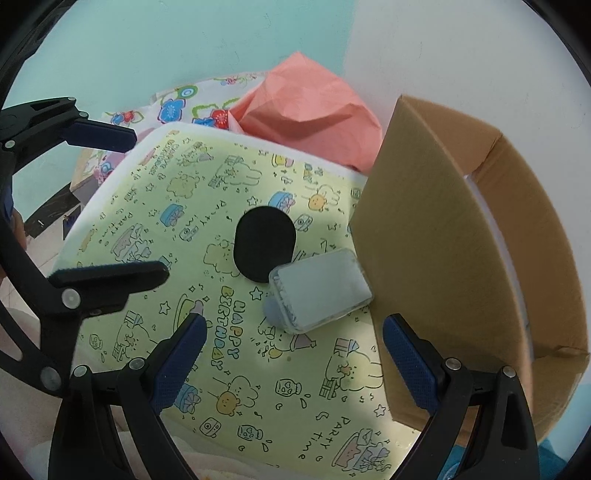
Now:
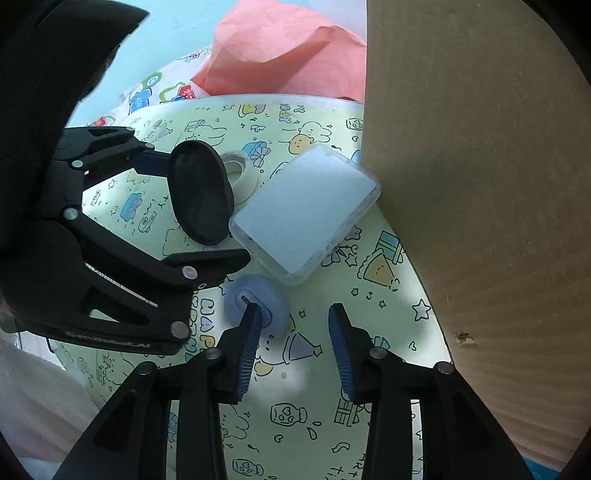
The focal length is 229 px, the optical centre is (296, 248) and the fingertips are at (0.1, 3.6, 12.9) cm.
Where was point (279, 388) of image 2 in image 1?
[284, 368]
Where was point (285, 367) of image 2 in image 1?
[290, 353]
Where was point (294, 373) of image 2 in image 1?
[296, 358]
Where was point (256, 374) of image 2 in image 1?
[269, 356]
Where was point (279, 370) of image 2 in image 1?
[286, 355]
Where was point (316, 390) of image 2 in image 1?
[309, 371]
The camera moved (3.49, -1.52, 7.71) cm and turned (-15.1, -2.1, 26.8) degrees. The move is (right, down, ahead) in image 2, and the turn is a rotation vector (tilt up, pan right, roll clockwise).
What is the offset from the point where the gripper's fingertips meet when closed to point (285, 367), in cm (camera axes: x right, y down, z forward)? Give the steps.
Match in image 1: (290, 353)
Lens distortion: too large to triangulate
Depth ≈ 11.8 cm
Right of the camera ≈ -0.7 cm
Down from the camera ≈ 6.8 cm
Offset = (right, down, depth) − fingertips = (-0.7, 6.8, 11.8) − (0.1, 3.6, 12.9) = (-0.8, 3.2, -1.1) cm
Would closing now pinch that exact spot? no
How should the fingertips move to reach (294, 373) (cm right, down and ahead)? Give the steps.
Match in image 1: (296, 358)
Lens distortion: too large to triangulate
Depth ≈ 11.7 cm
Right of the camera ≈ -0.1 cm
Down from the camera ≈ 7.2 cm
Offset = (right, down, depth) − fingertips = (-0.1, 7.2, 11.7) − (0.1, 3.6, 12.9) = (-0.2, 3.6, -1.2) cm
Would closing now pinch that exact spot? no
